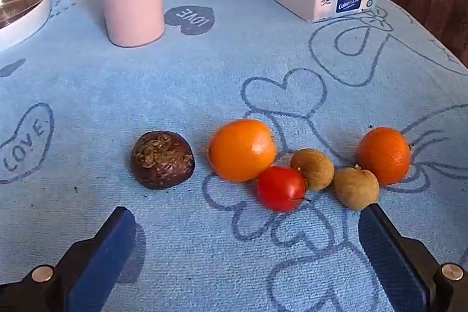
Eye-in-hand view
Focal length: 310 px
From the camera's viewpoint, would 'go left of the red cherry tomato near (281, 187)' be a good hint for finding the dark brown wrinkled fruit near (161, 160)?
(A) no (B) yes
Answer: (B) yes
If this photo were flipped vertically, which side of the dark brown wrinkled fruit near (161, 160) would the red cherry tomato near (281, 187) appear on, left or right?
(A) right (B) left
Answer: (A) right
